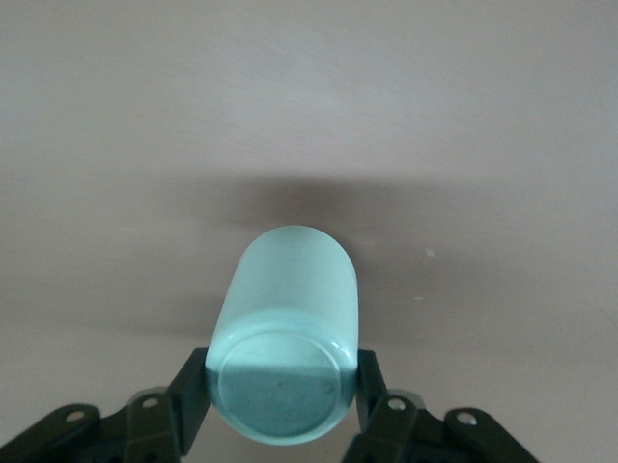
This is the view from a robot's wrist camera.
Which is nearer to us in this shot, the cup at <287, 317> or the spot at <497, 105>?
the cup at <287, 317>
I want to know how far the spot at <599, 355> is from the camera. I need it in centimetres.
approx. 24.9 centimetres
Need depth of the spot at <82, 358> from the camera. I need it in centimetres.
approx. 25.9 centimetres
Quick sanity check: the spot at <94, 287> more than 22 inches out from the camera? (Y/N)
N
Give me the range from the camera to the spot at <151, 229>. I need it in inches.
approx. 9.3 inches
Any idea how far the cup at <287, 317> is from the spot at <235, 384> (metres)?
approx. 0.031 metres
